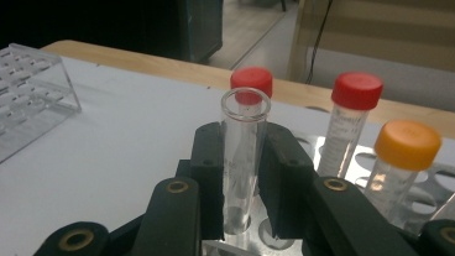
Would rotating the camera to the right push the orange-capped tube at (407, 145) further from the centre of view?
no

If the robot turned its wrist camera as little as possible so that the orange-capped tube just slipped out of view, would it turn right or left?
left

